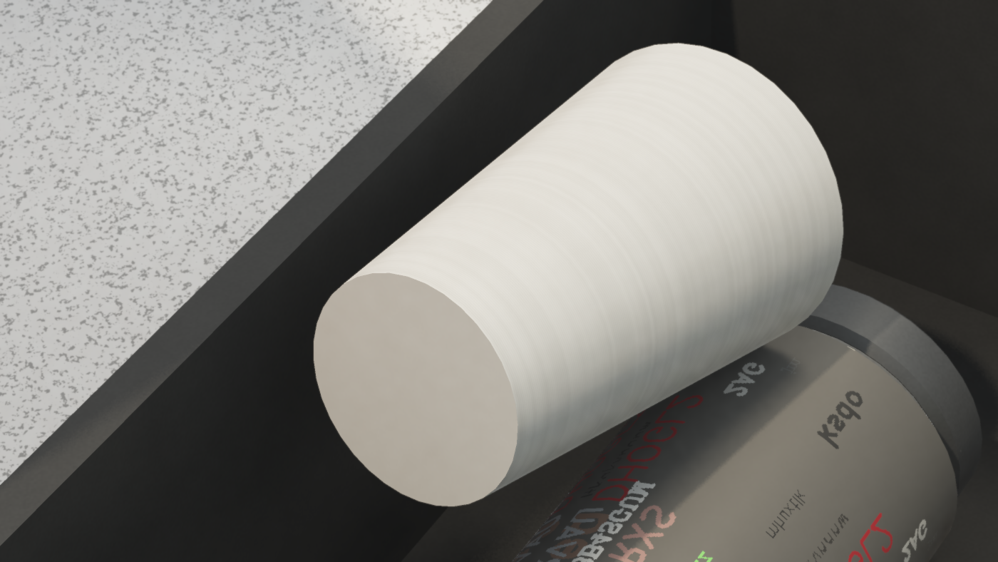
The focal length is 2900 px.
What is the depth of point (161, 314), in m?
0.731
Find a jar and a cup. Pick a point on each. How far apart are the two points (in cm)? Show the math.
Jar: at (786, 455), depth ≈ 59.0 cm
Cup: at (583, 276), depth ≈ 53.6 cm
Offset across the image ≈ 5.6 cm
Depth offset = 59.0 - 53.6 = 5.4 cm
Straight-line distance = √(offset across the image² + depth offset²) = √(5.6² + 5.4²) = 7.8 cm
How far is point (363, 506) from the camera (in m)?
0.636
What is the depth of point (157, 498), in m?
0.556
